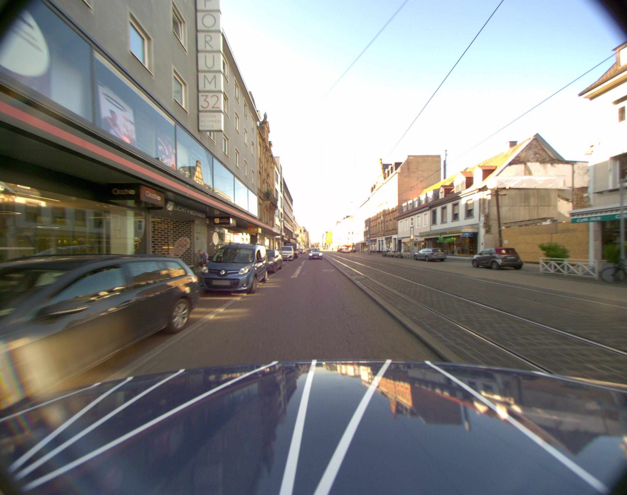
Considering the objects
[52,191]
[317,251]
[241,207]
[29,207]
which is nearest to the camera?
[52,191]

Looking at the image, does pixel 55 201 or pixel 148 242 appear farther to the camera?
pixel 148 242

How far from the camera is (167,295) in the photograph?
3882mm

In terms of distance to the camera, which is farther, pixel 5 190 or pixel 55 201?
pixel 55 201

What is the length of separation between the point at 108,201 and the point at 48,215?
559 cm

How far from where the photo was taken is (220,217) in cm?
1315

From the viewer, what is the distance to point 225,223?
1324 centimetres

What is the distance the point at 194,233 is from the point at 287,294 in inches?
281

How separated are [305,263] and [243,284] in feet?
53.5

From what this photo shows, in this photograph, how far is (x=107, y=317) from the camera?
107 inches

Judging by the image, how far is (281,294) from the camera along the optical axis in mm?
8238

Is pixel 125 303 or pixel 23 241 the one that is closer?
pixel 125 303

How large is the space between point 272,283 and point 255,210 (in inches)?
608

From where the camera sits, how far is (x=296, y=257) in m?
33.8

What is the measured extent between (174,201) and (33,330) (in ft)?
24.3

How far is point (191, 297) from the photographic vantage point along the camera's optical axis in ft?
15.0

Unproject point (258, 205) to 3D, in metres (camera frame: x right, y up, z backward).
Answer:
(-6.55, 5.22, -25.74)

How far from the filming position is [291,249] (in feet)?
97.7

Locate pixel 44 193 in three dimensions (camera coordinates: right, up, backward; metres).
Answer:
(-6.48, 1.35, -5.28)

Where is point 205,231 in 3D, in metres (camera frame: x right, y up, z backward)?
(-6.46, 1.10, -12.96)

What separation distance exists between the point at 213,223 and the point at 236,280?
24.6ft

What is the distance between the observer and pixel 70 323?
7.18ft

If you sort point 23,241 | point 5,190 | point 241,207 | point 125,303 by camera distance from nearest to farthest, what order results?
point 125,303
point 5,190
point 23,241
point 241,207
